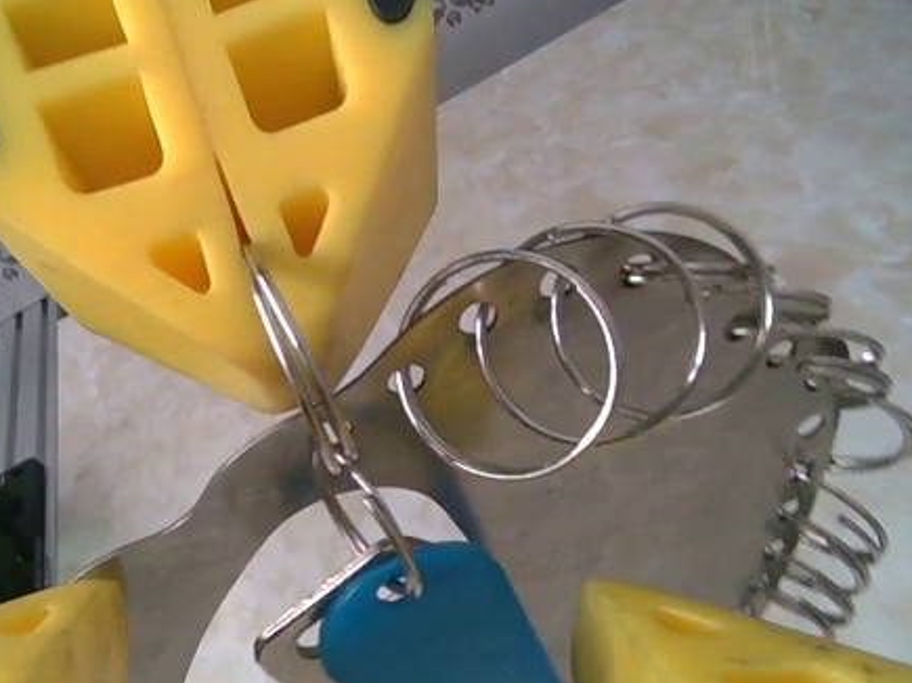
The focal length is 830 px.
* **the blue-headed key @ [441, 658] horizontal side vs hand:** right
